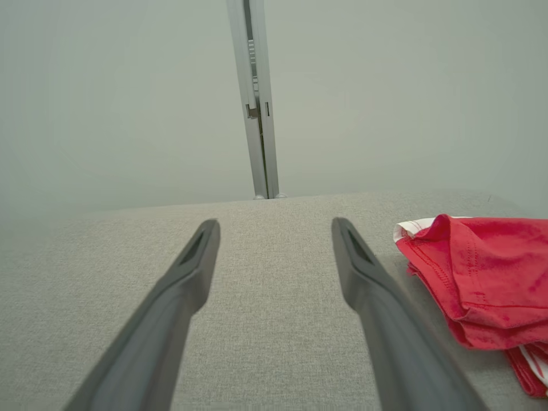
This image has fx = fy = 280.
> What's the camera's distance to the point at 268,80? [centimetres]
69.2 cm
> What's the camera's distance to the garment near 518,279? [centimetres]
21.5 cm
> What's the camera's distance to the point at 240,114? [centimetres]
73.7 cm
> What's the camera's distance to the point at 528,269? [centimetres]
21.8 cm
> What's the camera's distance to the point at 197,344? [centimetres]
25.7 cm
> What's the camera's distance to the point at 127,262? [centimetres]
37.1 cm
